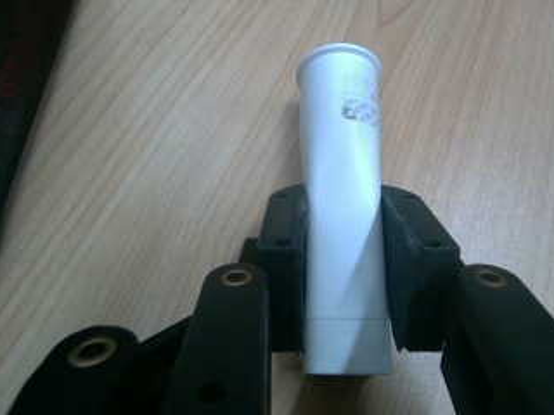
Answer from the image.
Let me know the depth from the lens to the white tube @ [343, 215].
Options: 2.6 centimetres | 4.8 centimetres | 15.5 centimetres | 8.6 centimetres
8.6 centimetres

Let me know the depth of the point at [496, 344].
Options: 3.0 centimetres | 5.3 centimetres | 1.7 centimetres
5.3 centimetres

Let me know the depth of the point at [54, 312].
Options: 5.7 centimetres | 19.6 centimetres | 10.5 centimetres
10.5 centimetres

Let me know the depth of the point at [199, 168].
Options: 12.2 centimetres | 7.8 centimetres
12.2 centimetres

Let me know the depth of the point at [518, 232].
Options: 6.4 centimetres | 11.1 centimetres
11.1 centimetres

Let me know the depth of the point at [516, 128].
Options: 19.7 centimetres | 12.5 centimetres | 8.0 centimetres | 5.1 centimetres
12.5 centimetres

